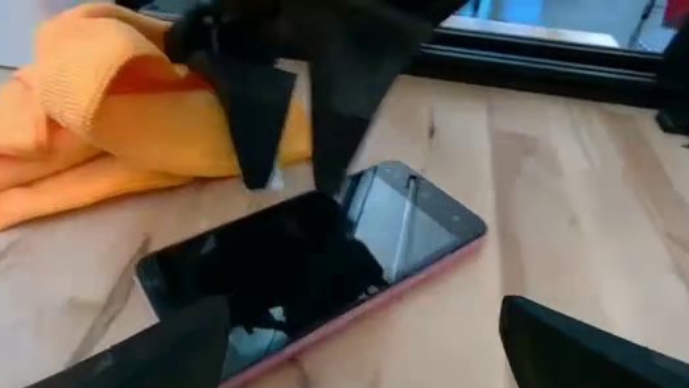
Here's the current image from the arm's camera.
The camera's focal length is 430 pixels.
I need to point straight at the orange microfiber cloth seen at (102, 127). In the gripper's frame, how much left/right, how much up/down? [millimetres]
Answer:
Aligning the claw with the orange microfiber cloth seen at (102, 127) in gripper coordinates takes 111 millimetres to the left and 39 millimetres up.
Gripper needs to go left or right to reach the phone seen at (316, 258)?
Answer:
To grasp the phone seen at (316, 258), the jaws have to slide left.
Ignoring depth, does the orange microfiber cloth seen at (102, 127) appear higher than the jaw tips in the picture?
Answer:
Yes.
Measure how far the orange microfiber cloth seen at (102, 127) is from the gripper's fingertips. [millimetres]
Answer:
Right now, the orange microfiber cloth seen at (102, 127) is 153 millimetres from the gripper tips.
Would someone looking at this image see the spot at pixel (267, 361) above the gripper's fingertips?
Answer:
No.
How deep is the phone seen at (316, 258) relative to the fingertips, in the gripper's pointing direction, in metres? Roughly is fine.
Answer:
Depth-wise, along the approach, the phone seen at (316, 258) lies in front of the fingers by 0.08 metres.
